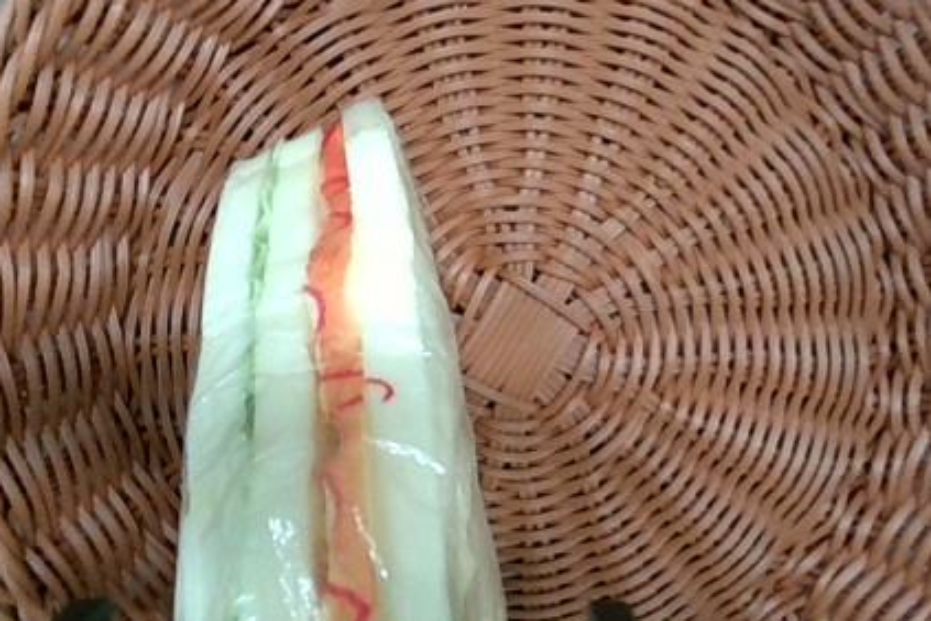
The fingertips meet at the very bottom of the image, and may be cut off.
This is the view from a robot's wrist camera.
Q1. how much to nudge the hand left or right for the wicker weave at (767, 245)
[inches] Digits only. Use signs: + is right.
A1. +4.3

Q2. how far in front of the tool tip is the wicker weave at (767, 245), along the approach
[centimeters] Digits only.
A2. 8.3

